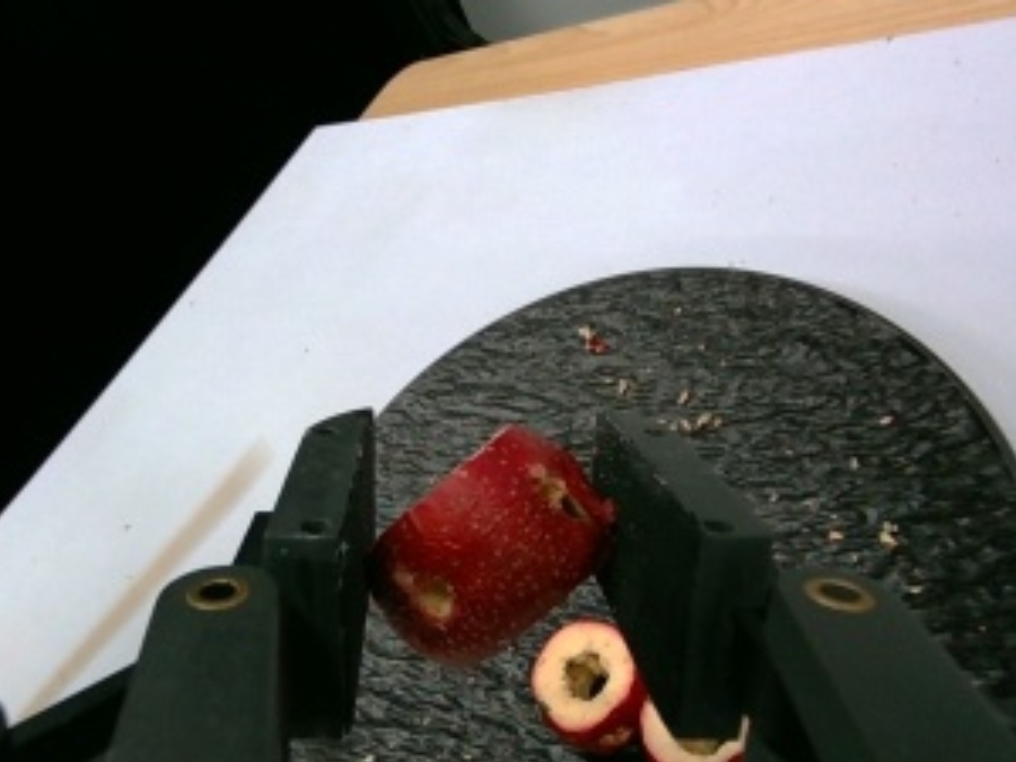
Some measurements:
[request] Is the red apple chunk over 4.4 cm wide? (Y/N)
[reply] N.
[request] Given the plate at 861,408, is the red apple chunk left or right of it in the image?
[reply] Left.
[request] In camera depth, does carrying the red apple chunk to the plate at 861,408 take it farther from the lens or closer to the lens?
[reply] Farther.
[request] To reach the plate at 861,408, which vertical direction in the picture must the red apple chunk travel?
[reply] Up.
